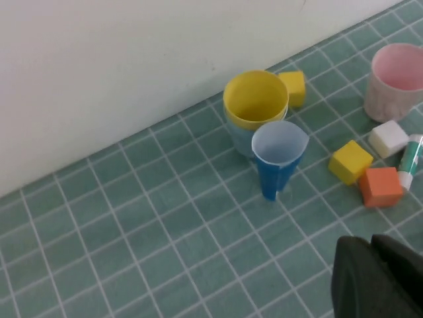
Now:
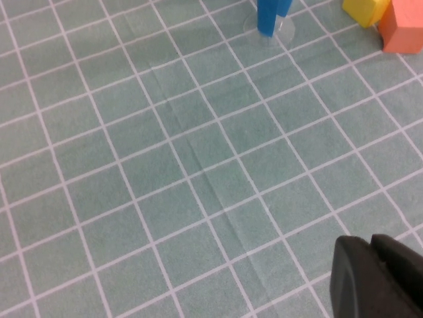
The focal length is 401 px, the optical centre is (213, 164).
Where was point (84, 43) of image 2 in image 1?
[129, 218]
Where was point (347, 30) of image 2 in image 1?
[334, 188]
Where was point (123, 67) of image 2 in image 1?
[161, 237]
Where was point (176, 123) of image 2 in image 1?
[206, 285]
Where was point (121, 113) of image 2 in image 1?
[163, 280]
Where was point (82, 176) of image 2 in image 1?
out of view
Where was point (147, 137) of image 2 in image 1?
[185, 300]
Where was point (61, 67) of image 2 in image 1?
[113, 242]
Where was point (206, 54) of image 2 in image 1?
[224, 219]
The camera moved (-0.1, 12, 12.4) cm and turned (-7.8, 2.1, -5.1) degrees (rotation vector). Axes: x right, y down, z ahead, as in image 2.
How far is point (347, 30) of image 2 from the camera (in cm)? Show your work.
In image 1: (334, 188)
Lens distortion: small
With the camera's turn undone = (334, 188) rotated by (7.8, -2.1, 5.1) degrees = (318, 143)
Disparity in y = 143 − 30 = 113 px
Pixels from centre = 143 − 164 = -21 px
Depth = (focal length × move down − pixels from centre × move ahead) / disparity = (401 × 12 − (-21) × 12.4) / 113 = (4812 − (-260.4)) / 113 = 5072.4 / 113 = 44.9 cm
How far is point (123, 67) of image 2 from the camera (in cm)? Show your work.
In image 1: (161, 237)
Lens distortion: small
With the camera's turn undone = (161, 237) rotated by (7.8, -2.1, 5.1) degrees = (143, 176)
Disparity in y = 176 − 67 = 109 px
Pixels from centre = 176 − 164 = 12 px
Depth = (focal length × move down − pixels from centre × move ahead) / disparity = (401 × 12 − 12 × 12.4) / 109 = (4812 − 148.8) / 109 = 4663.2 / 109 = 42.8 cm
